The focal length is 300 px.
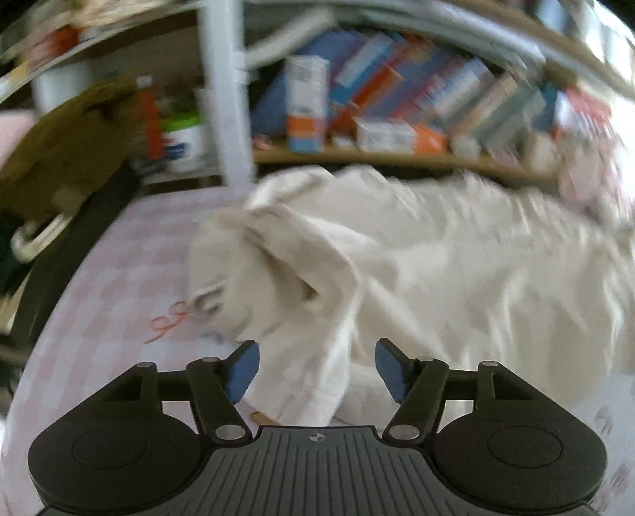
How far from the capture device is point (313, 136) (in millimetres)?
389

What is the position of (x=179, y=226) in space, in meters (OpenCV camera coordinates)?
(-0.176, -0.057, 0.342)

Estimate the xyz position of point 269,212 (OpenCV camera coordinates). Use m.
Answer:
(-0.035, -0.043, 0.209)

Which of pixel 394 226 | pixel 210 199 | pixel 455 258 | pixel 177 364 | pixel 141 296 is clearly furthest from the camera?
pixel 210 199

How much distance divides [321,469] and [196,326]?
0.680 feet

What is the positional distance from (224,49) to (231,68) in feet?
0.10

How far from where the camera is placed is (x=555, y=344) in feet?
0.65

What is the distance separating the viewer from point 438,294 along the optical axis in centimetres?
24.9

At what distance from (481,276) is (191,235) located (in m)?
0.32

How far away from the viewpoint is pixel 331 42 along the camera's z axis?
14.04 inches

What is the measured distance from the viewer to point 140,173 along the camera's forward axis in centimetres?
44.4

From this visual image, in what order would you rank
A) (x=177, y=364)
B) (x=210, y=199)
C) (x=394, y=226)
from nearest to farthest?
(x=177, y=364), (x=394, y=226), (x=210, y=199)

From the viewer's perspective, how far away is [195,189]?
443mm

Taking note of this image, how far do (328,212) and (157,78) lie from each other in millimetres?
562

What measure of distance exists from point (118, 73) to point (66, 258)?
0.56 m

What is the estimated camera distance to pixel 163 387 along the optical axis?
0.08 metres

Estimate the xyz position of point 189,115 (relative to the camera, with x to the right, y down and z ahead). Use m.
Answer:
(-0.221, -0.267, 0.418)

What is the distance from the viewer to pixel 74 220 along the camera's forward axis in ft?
0.94

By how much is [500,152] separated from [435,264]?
1.228ft

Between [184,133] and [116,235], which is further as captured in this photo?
[184,133]

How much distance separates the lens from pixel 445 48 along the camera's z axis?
1.136ft

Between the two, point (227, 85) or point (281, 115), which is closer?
point (227, 85)

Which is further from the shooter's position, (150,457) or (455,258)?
(455,258)
